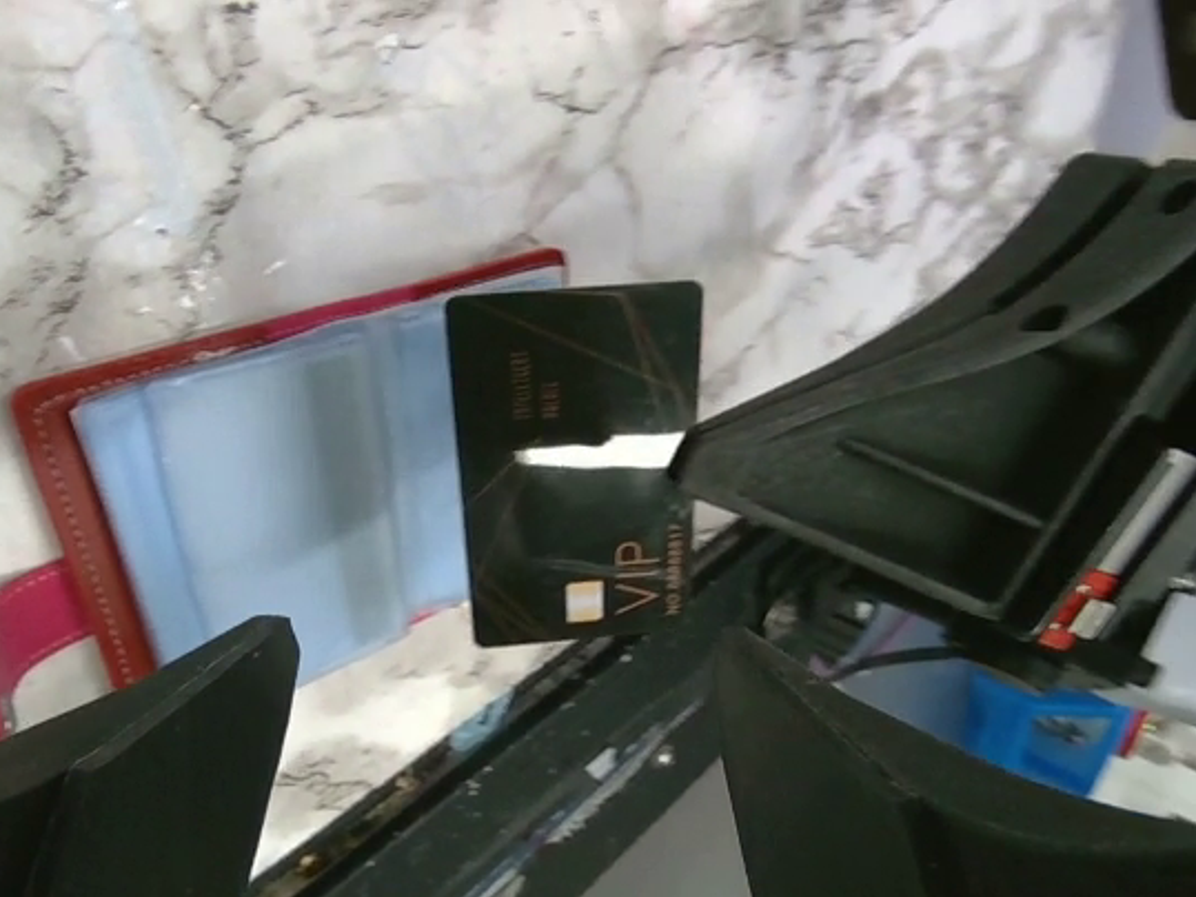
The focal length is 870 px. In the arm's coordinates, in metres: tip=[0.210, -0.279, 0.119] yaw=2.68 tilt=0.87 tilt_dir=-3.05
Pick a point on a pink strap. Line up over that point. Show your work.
Pink strap: at (34, 618)
Spot straight below the gripper: (230, 495)
Offset right in the image ≈ -0.047 m
Offset up in the image ≈ -0.019 m
Image right, in the arm's axes = (cos(yaw), sin(yaw)) = (cos(2.68), sin(2.68)) = (-0.895, 0.445)
Image up, in the arm's axes = (-sin(yaw), cos(yaw)) = (-0.445, -0.895)
Move = offset right * image right + offset up * image up = -0.047 * (-0.895, 0.445) + (-0.019) * (-0.445, -0.895) = (0.051, -0.004) m
Goal = tip + move = (0.210, -0.279) + (0.051, -0.004) = (0.261, -0.283) m
Distance to move = sqrt(0.051^2 + (-0.004)^2) = 0.051 m
Lined up before moving (within 0.02 m)? 0.051 >= 0.02, so no
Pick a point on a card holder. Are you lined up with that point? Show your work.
Card holder: at (276, 478)
Spot straight below the gripper: (230, 495)
Offset right in the image ≈ 0.012 m
Offset up in the image ≈ 0.000 m
Image right, in the arm's axes = (cos(yaw), sin(yaw)) = (cos(2.68), sin(2.68)) = (-0.895, 0.445)
Image up, in the arm's axes = (-sin(yaw), cos(yaw)) = (-0.445, -0.895)
Move = offset right * image right + offset up * image up = 0.012 * (-0.895, 0.445) + 0.000 * (-0.445, -0.895) = (-0.011, 0.005) m
Goal = tip + move = (0.210, -0.279) + (-0.011, 0.005) = (0.199, -0.274) m
Distance to move = sqrt((-0.011)^2 + 0.005^2) = 0.012 m
Lined up (within 0.02 m)? 0.012 < 0.02, so yes
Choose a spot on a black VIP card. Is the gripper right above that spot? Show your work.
Black VIP card: at (578, 378)
Spot straight below the gripper: (230, 495)
Offset right in the image ≈ 0.046 m
Offset up in the image ≈ 0.033 m
Image right, in the arm's axes = (cos(yaw), sin(yaw)) = (cos(2.68), sin(2.68)) = (-0.895, 0.445)
Image up, in the arm's axes = (-sin(yaw), cos(yaw)) = (-0.445, -0.895)
Move = offset right * image right + offset up * image up = 0.046 * (-0.895, 0.445) + 0.033 * (-0.445, -0.895) = (-0.056, -0.009) m
Goal = tip + move = (0.210, -0.279) + (-0.056, -0.009) = (0.154, -0.288) m
Distance to move = sqrt((-0.056)^2 + (-0.009)^2) = 0.057 m
Lined up (within 0.02 m)? 0.057 >= 0.02, so no
